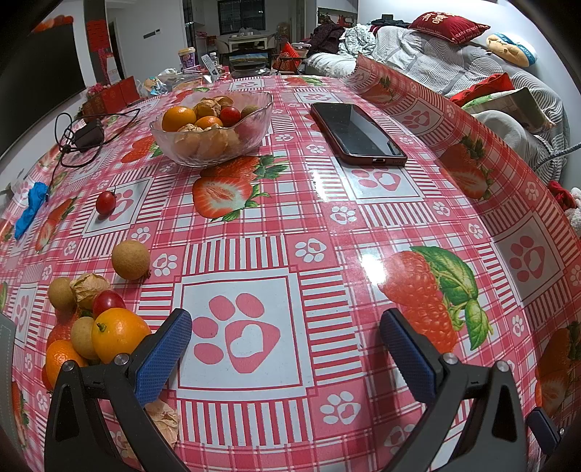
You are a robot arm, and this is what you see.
- camera distance the surface at (138, 300) minus the surface at (131, 366): 0.06 m.
- the surface at (293, 317) distance from viewpoint: 0.11 m.
- the surface at (310, 260) range from camera: 0.13 m.
- camera range to the surface at (239, 285): 0.12 m.
- the surface at (239, 285) to the surface at (233, 96) dist: 0.22 m.
- the surface at (135, 249) depth: 0.11 m.
- depth of the surface at (233, 96): 0.21 m.
